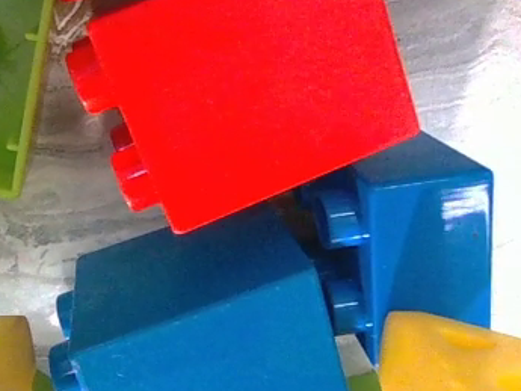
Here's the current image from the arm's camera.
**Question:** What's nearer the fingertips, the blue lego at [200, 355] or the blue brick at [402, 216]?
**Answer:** blue lego

